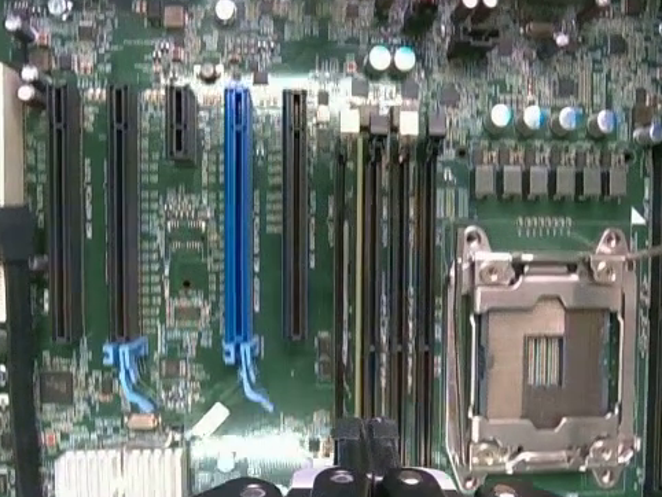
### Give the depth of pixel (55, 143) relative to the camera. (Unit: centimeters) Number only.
18.6

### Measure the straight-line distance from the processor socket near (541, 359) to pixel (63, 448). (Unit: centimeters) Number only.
18.2

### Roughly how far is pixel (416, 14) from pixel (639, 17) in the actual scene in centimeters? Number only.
9.2

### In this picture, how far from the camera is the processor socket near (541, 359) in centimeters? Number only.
20.6

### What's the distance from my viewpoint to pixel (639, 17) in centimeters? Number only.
21.0

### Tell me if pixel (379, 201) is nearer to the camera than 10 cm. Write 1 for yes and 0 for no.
0

